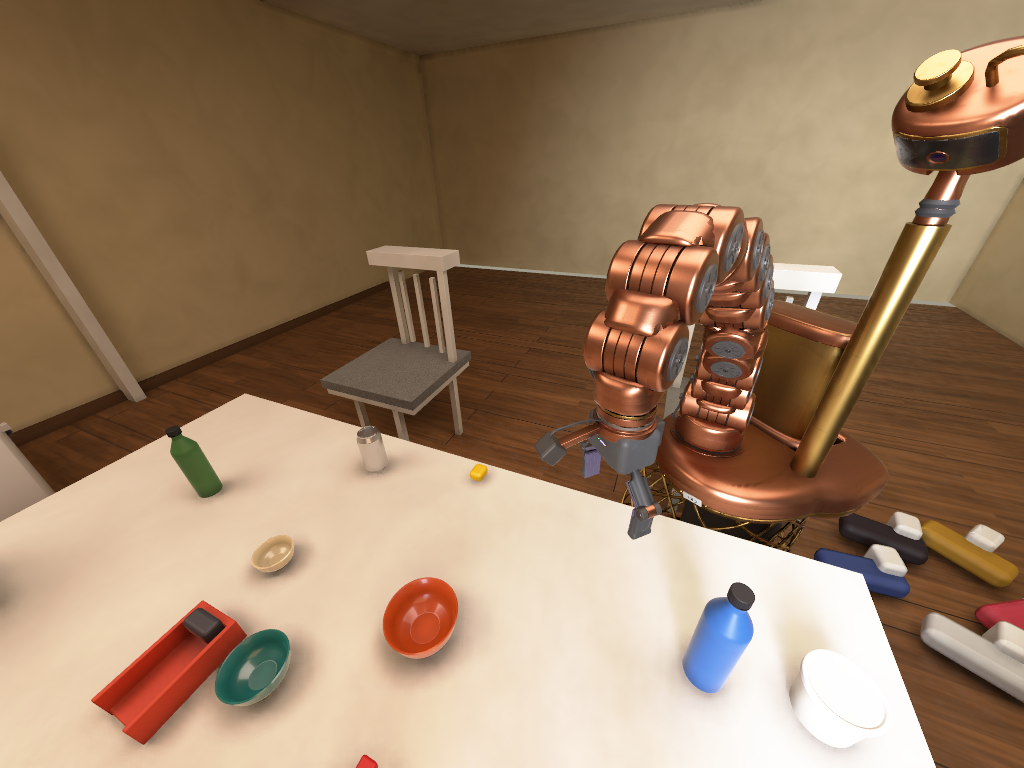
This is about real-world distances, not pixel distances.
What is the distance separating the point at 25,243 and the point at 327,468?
2872 millimetres

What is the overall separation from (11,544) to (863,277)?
629.1 centimetres

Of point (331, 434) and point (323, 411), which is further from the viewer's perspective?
point (323, 411)

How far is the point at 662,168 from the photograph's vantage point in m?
4.437

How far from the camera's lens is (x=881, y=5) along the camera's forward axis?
3242 mm

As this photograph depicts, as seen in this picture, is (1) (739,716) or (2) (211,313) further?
(2) (211,313)

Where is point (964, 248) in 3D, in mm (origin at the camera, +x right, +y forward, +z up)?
(4591, 3755, 1375)

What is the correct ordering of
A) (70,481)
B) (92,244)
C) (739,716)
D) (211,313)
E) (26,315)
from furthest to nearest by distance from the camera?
(211,313) > (92,244) > (26,315) > (70,481) > (739,716)

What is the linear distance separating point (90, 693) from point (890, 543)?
2.379 meters

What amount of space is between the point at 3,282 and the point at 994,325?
7527 mm

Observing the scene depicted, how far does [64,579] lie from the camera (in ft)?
2.460

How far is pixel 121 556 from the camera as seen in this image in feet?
2.595

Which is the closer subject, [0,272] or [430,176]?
[0,272]

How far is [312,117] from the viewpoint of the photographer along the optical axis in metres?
3.733

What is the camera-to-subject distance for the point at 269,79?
3312 mm

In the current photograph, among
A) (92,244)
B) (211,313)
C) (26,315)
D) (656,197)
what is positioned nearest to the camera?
(26,315)

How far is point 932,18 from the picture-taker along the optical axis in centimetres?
317.0

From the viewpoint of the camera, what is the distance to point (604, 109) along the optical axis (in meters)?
4.385

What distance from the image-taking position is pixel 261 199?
3435mm

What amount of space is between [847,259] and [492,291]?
408.6cm

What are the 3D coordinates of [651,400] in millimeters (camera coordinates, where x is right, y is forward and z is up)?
(137, 363, -16)

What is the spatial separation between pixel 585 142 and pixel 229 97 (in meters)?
3.668

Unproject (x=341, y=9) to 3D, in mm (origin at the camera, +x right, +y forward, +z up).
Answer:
(-1553, 3372, 3412)
